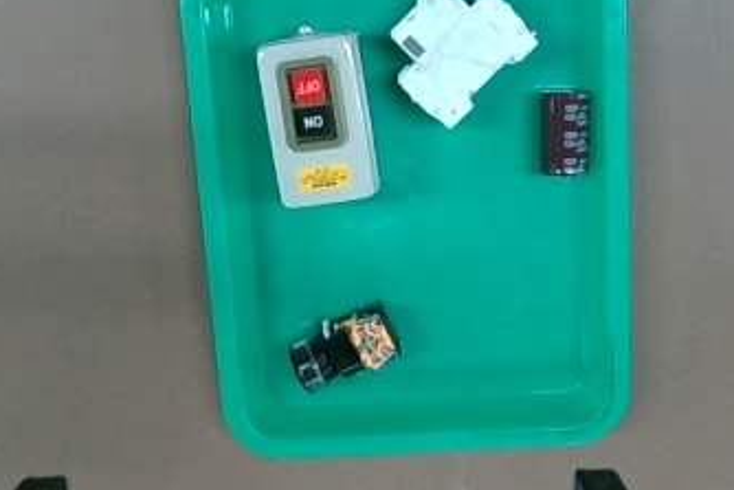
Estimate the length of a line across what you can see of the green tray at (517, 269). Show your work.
True span ≈ 26.2 cm
Edge pixels: (198, 199), (629, 180)
Span in the image = √((629 − 198)² + (199 − 180)²) = 431 px
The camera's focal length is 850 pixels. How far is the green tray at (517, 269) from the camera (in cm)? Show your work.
Distance from the camera = focal length × true span / span in the image = 850 × 26.2 / 431 = 51.7 cm
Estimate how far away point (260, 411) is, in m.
0.560
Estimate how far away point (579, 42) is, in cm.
52.4
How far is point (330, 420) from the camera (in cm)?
56.3
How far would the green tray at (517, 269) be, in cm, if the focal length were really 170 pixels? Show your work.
Distance from the camera = focal length × true span / span in the image = 170 × 26.2 / 431 = 10.3 cm
